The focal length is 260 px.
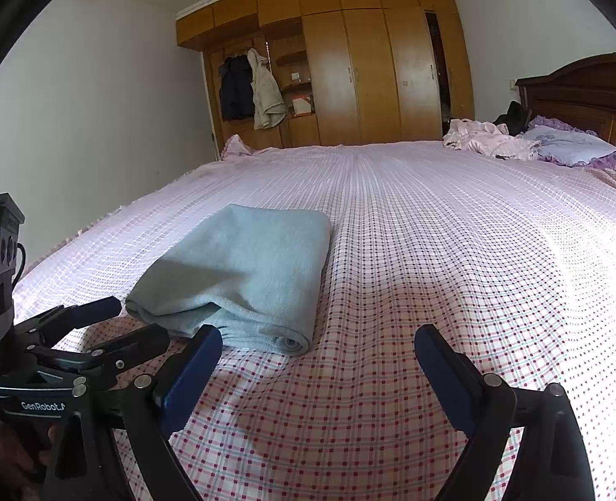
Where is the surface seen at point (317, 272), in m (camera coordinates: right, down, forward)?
(0.007, 0.017, 0.201)

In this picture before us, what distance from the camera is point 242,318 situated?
0.490ft

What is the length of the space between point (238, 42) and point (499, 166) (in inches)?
132.03

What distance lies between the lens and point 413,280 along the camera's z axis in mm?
193

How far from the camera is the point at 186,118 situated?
8.184ft

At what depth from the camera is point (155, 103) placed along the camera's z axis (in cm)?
195.8

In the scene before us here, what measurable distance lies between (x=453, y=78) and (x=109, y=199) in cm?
320.9

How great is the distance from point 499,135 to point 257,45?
9.670ft

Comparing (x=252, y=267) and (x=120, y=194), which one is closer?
(x=252, y=267)

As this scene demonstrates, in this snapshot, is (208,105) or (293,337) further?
(208,105)

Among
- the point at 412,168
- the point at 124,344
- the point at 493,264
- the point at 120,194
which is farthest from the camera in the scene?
the point at 120,194

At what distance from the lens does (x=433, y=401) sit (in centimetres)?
10.3

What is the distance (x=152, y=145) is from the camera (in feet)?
6.696

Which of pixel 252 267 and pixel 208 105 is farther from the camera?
pixel 208 105

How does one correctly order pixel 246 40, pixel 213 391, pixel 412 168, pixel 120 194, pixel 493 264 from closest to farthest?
pixel 213 391 → pixel 493 264 → pixel 412 168 → pixel 120 194 → pixel 246 40

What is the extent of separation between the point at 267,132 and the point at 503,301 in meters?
3.158

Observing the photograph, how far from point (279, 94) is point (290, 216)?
2.932 metres

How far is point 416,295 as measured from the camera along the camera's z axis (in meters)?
0.178

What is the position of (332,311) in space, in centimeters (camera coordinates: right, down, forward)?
(1.7, 4.3, 18.0)

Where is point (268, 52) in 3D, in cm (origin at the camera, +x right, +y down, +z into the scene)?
(-50.5, -237.4, 241.4)

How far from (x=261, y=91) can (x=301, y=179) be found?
2608 mm

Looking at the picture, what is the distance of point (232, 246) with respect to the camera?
24.4 cm

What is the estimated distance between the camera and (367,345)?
147mm
